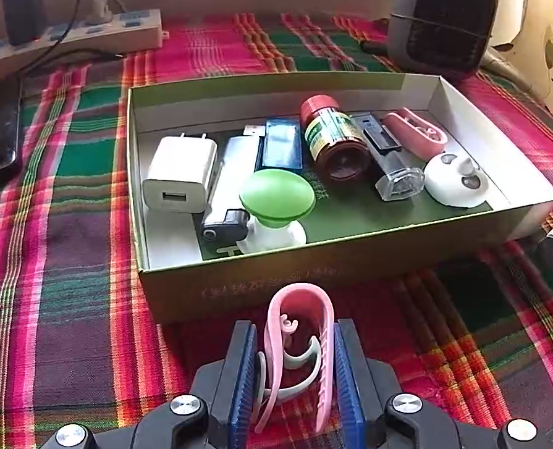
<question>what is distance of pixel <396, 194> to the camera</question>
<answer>21.4 cm</answer>
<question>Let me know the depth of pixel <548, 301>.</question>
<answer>17.9 cm</answer>
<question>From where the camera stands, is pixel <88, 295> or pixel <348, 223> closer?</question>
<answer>pixel <88, 295></answer>
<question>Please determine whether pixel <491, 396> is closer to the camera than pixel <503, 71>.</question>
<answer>yes</answer>
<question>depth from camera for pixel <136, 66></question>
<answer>31.3 cm</answer>
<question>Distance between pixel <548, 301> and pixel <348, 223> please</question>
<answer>13.1 cm</answer>
